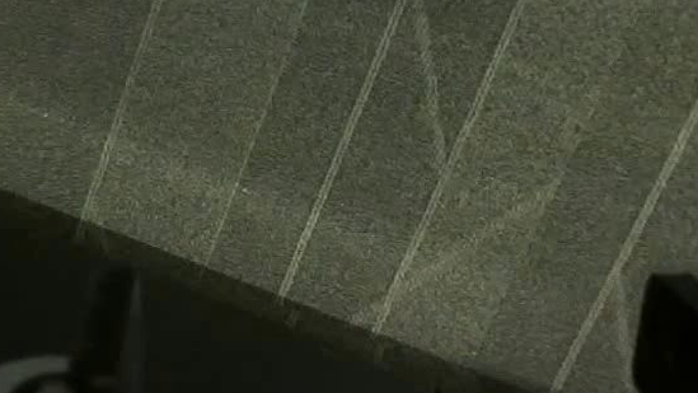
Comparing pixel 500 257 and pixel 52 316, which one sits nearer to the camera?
pixel 52 316

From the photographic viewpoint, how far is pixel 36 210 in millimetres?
953

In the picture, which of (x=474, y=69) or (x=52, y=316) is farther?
(x=474, y=69)

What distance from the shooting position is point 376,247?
39.15 inches

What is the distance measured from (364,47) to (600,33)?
0.228m

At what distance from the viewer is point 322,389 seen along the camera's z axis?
824 millimetres

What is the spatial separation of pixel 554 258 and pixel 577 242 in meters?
0.028

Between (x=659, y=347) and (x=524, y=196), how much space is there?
2.728ft

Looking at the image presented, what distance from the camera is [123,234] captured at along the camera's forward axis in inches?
38.76

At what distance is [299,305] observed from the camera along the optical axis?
1.013 meters

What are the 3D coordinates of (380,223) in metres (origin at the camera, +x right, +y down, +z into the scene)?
(0.031, 0.028, 0.988)

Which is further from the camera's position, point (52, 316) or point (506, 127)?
point (506, 127)

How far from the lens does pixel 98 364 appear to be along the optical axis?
12.4cm

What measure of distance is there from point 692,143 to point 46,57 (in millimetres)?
656

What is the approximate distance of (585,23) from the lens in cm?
94.8

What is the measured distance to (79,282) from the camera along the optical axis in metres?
0.820

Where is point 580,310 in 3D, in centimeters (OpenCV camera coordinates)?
(23.6, 11.8, 101.6)

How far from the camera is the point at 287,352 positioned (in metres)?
0.869

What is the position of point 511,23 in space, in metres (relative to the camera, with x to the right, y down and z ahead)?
(0.157, -0.171, 0.945)

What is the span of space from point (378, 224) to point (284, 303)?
134mm

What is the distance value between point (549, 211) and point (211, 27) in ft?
1.287
